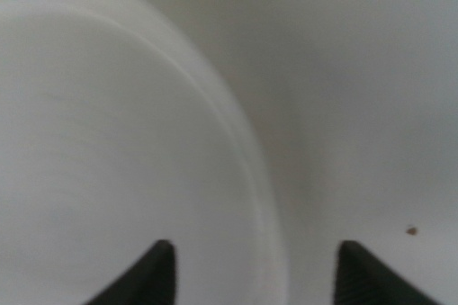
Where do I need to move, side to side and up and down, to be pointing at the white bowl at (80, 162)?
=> Move 7.4 cm to the left and 0.8 cm up to align with the white bowl at (80, 162).
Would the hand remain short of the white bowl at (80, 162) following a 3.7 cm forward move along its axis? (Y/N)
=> Y.
